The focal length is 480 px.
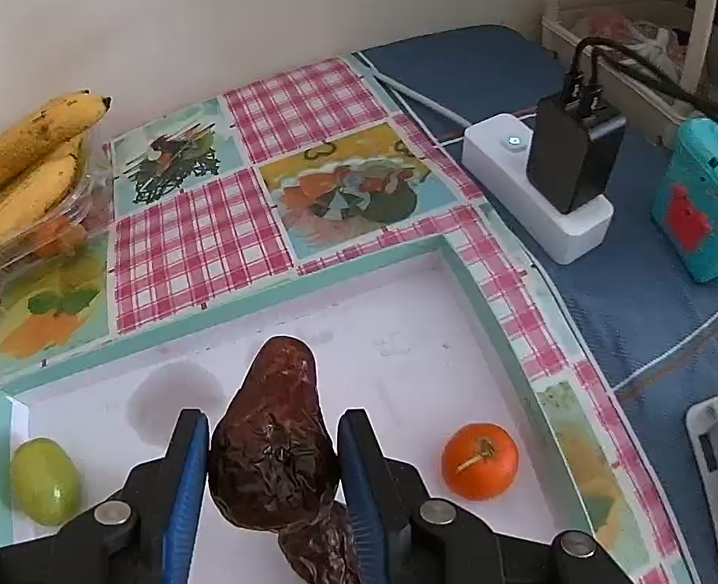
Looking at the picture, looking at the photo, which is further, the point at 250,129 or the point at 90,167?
the point at 250,129

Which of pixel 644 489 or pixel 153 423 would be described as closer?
pixel 644 489

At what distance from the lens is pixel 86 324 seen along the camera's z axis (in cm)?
28.7

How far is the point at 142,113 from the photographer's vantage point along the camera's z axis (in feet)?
1.37

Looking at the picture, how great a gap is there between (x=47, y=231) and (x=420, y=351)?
0.27 metres

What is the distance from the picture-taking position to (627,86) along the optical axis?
394 millimetres

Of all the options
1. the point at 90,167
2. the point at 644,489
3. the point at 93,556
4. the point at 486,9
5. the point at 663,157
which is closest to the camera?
the point at 93,556

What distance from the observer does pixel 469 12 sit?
46.3 centimetres

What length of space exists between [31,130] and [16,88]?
0.12 metres

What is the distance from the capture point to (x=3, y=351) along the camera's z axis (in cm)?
28.2

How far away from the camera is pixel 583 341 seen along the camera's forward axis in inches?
10.14

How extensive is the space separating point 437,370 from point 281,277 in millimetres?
111

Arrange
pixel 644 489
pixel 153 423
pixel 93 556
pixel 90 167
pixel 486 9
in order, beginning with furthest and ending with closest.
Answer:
pixel 486 9 > pixel 90 167 > pixel 153 423 > pixel 644 489 > pixel 93 556

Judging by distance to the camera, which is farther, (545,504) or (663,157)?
(663,157)

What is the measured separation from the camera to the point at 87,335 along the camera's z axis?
0.28m

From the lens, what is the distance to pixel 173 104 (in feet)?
1.39

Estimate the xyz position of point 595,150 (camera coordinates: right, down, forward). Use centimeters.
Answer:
(13.2, -7.6, 23.1)

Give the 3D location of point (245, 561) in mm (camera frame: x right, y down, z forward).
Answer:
(-51, 133, 204)

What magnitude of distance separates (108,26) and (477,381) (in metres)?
0.41

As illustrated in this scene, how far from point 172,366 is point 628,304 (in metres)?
0.28

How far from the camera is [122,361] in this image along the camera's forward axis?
25.6 centimetres

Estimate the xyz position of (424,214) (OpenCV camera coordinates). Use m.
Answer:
(0.043, -0.050, 0.307)

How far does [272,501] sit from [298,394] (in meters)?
0.03
